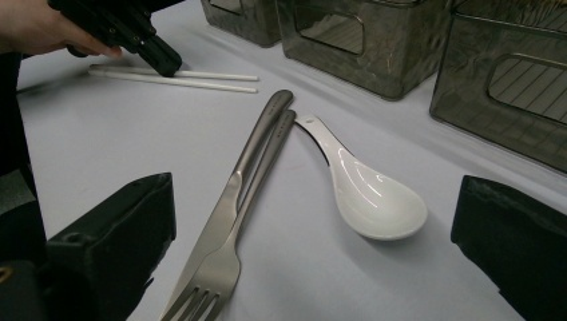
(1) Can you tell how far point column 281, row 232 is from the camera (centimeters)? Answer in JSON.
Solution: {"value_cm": 17.2}
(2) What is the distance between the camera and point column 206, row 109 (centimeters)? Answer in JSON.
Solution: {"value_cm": 27.8}
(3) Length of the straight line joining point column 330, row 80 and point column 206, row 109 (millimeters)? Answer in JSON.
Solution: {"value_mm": 121}
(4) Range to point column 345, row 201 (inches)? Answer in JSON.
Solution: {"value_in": 6.7}
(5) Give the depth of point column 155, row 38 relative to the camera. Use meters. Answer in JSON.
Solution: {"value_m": 0.320}
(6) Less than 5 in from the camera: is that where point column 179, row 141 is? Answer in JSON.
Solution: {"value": false}
